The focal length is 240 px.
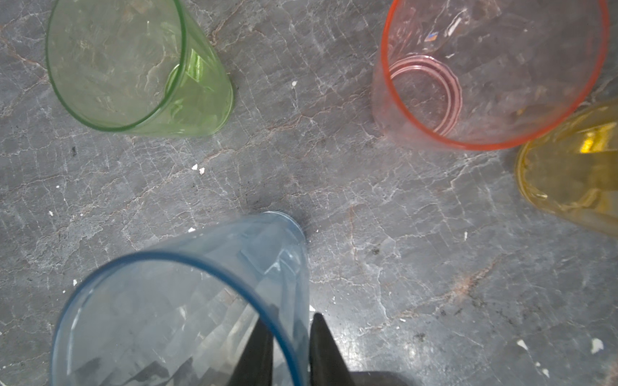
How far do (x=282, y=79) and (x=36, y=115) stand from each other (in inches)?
9.91

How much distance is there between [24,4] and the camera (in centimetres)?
21.4

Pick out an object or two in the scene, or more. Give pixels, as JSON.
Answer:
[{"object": "blue glass", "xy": [184, 305]}, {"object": "pink glass", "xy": [485, 62]}]

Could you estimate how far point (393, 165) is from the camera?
198 mm

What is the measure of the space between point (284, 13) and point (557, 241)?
0.869 ft

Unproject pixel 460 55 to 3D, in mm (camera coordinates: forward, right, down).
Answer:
(189, 113, -98)

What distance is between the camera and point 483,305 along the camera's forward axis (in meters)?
0.20

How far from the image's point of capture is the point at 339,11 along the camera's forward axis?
193 millimetres

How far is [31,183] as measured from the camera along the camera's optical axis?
0.23 m

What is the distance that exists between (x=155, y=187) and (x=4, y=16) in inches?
9.16

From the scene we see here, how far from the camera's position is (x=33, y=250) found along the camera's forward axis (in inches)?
9.02

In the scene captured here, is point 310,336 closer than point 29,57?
Yes

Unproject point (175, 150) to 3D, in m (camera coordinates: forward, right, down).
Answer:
(0.211, -0.122, -0.036)

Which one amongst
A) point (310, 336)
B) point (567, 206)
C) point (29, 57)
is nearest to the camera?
point (310, 336)

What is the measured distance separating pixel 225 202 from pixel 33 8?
26.7cm

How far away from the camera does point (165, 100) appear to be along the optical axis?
0.379 ft

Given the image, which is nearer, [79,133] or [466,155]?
[466,155]

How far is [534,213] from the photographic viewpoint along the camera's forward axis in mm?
193
